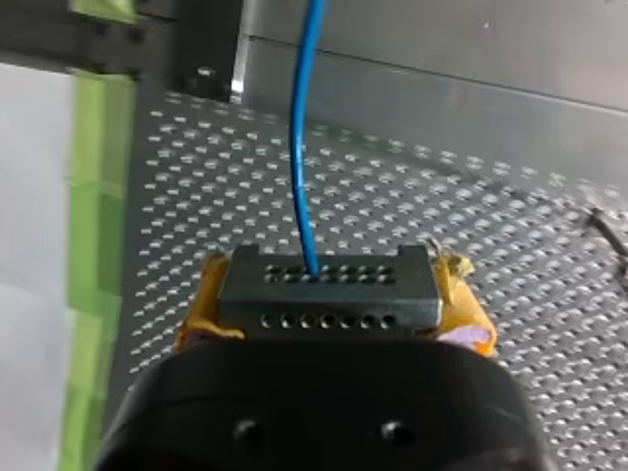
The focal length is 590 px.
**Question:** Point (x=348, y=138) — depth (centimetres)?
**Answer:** Depth: 48.0 cm.

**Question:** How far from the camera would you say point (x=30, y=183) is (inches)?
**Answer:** I'd estimate 21.9 in.

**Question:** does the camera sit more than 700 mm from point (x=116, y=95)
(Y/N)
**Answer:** N

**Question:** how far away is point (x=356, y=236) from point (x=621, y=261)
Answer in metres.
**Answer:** My estimate is 0.211 m.

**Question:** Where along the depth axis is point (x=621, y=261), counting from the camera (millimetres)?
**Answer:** Its depth is about 458 mm.

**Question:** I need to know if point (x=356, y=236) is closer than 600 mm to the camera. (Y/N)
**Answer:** Y

